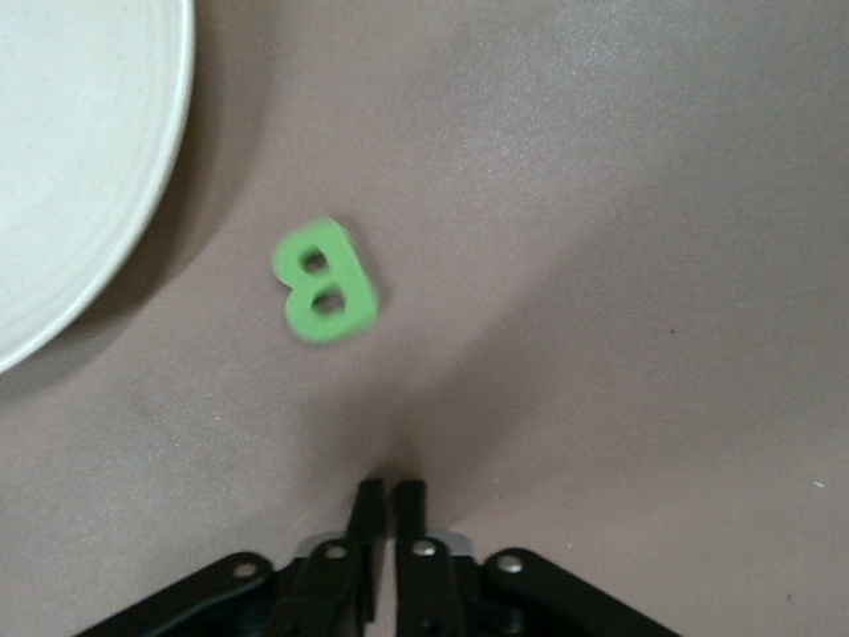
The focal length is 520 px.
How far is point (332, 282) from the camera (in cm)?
14.7
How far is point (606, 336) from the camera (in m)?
0.151
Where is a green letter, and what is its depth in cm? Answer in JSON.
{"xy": [316, 262], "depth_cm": 14.9}
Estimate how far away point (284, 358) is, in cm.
15.2
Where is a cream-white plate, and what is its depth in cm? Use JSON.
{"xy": [96, 72], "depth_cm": 14.0}
